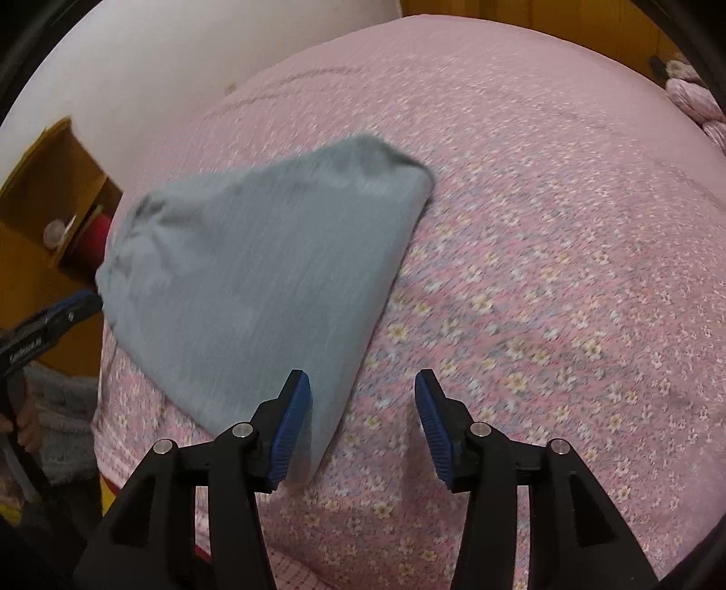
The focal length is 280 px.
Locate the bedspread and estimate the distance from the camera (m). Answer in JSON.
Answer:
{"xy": [544, 226], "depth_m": 0.146}

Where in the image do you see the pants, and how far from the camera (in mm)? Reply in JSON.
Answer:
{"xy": [254, 282], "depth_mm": 160}

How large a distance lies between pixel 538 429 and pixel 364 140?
20.1 cm

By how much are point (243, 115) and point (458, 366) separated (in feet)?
1.415

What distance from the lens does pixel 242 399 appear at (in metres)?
0.137

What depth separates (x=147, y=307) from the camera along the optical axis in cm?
18.0

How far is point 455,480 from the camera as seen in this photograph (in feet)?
0.203

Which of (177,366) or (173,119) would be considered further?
(173,119)

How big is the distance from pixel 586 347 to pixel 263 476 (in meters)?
0.157

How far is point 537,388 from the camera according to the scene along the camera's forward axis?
11.5 centimetres

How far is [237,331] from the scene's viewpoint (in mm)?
152

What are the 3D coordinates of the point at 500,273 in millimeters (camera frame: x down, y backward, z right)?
(-18, -144, 77)

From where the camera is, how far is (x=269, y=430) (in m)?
0.077

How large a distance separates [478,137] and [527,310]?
6.11 inches

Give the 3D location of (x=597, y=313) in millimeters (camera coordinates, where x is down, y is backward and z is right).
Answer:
(4, -119, 135)

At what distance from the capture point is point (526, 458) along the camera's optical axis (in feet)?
0.209

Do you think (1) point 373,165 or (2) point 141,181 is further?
(2) point 141,181

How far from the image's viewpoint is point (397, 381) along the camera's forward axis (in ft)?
0.446

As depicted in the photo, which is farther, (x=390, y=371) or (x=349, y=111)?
(x=349, y=111)
